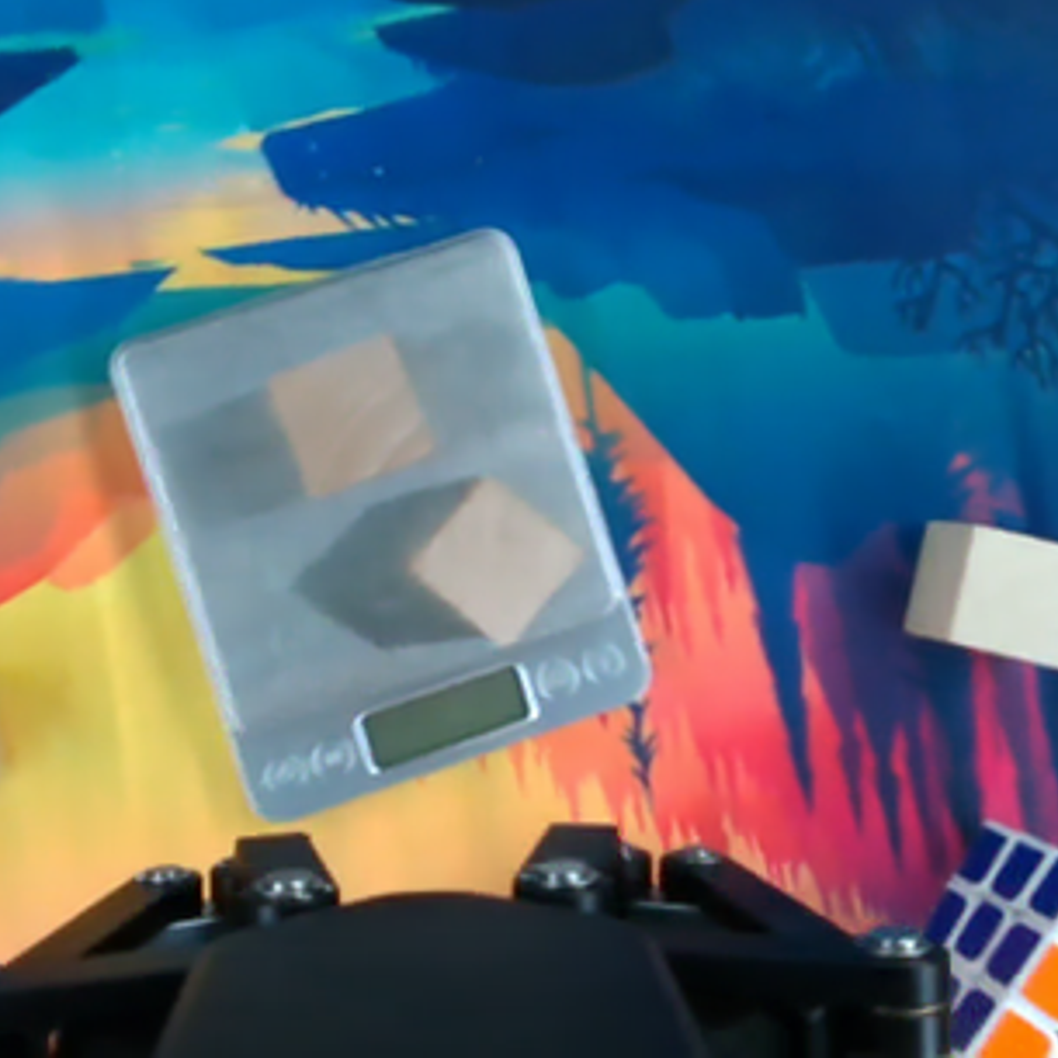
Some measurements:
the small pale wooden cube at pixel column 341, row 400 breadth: 3.1 centimeters.
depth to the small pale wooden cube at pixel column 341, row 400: 35.8 centimeters.
